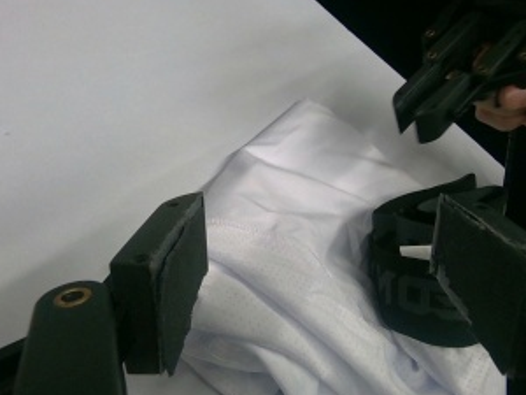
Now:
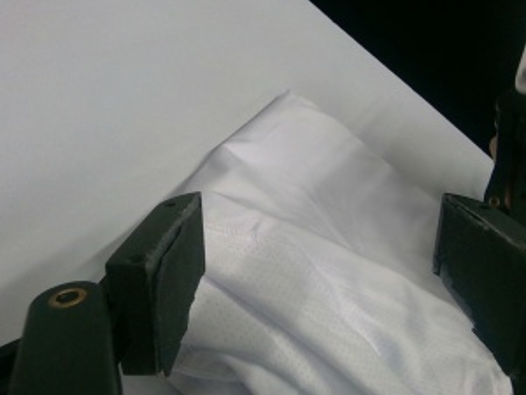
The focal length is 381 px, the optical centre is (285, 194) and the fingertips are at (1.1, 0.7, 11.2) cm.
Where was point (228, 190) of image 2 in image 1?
[248, 191]
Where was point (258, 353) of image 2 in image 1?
[278, 345]
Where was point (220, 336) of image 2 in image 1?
[239, 323]
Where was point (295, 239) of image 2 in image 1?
[308, 239]
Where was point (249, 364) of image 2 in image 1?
[270, 354]
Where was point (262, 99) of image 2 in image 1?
[280, 105]
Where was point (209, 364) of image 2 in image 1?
[230, 351]
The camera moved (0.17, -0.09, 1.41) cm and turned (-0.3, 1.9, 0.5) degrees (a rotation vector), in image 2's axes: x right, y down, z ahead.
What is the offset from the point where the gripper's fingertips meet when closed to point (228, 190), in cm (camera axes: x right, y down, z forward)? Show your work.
In image 1: (248, 191)
Lens distortion: small
With the camera's turn undone = (248, 191) rotated by (0.3, -1.9, -0.5) degrees = (235, 189)
Parallax in x = 235 - 228 = 7 px, too small to triangulate
Depth by eye: about 19.3 cm
Right of the camera = (x - centre x) * depth / focal length = (228 - 285) * 19.3 / 381 = -2.9 cm
Down from the camera = (y - centre y) * depth / focal length = (190 - 194) * 19.3 / 381 = -0.2 cm
Offset = (right, down, depth) - fingertips = (-2.9, -0.2, 19.3) - (1.1, 0.7, 11.2) = (-4.0, -0.9, 8.1) cm
Is that point where the fingertips would close? no
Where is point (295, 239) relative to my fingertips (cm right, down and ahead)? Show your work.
In image 1: (308, 239)
Lens distortion: small
With the camera's turn undone = (308, 239) rotated by (0.3, -1.9, -0.5) degrees = (296, 237)
Parallax in y = 237 - 239 = -2 px, too small to triangulate
Depth by eye: about 18.2 cm
Right of the camera = (x - centre x) * depth / focal length = (295 - 285) * 18.2 / 381 = 0.5 cm
Down from the camera = (y - centre y) * depth / focal length = (239 - 194) * 18.2 / 381 = 2.1 cm
Offset = (right, down, depth) - fingertips = (0.5, 2.1, 18.2) - (1.1, 0.7, 11.2) = (-0.6, 1.4, 7.0) cm
Is that point where the fingertips would close? no
